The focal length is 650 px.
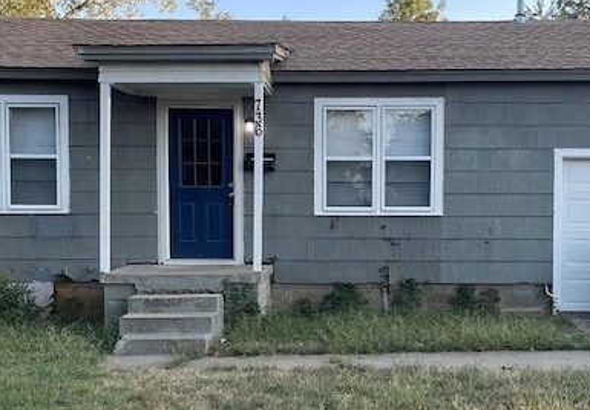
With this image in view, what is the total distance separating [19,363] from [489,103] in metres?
6.12

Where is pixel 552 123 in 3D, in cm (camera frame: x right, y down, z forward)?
(329, -105, 823)

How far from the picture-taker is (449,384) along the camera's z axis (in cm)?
486

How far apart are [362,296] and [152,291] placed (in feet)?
8.72

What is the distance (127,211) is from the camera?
28.2ft

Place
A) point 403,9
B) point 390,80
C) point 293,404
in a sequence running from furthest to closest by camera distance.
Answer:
point 403,9 → point 390,80 → point 293,404

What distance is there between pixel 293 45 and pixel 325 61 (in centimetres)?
93

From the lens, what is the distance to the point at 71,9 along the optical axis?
22879 millimetres

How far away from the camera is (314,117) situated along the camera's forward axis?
27.7 feet

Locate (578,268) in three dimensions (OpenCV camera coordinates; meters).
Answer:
(3.69, 0.82, 8.25)

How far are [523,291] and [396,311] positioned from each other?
1.71 metres

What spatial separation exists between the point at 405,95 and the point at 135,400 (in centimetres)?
533

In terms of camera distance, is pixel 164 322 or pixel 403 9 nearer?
pixel 164 322

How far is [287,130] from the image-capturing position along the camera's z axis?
27.8 feet

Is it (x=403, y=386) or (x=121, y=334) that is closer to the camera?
(x=403, y=386)

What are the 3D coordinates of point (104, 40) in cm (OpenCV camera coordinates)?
(-265, -230, 960)

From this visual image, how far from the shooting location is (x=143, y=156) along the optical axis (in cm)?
863

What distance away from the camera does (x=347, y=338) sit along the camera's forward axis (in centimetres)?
667

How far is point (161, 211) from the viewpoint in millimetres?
8654

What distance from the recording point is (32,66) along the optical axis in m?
8.38

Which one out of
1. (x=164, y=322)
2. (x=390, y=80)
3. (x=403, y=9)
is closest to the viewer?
(x=164, y=322)

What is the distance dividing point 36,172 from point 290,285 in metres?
3.55

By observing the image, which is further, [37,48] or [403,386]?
[37,48]
